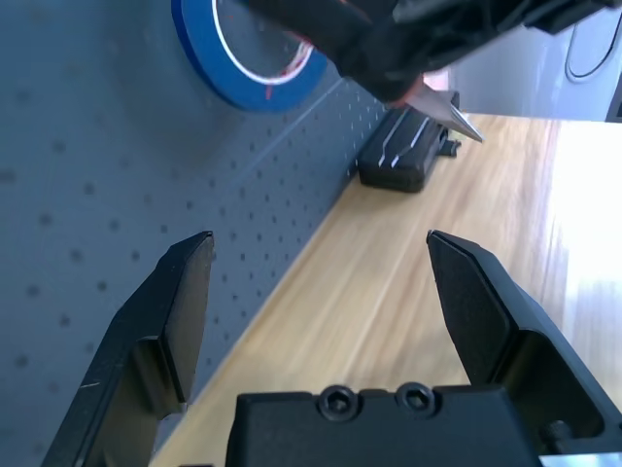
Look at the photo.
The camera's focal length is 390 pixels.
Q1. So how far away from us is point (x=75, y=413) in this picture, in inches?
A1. Around 2.5 in.

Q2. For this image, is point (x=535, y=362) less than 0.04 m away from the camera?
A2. No.

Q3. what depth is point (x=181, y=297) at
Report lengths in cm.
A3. Around 9.3 cm.

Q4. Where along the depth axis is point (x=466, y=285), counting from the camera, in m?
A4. Around 0.103 m.

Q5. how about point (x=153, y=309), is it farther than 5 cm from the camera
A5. Yes.

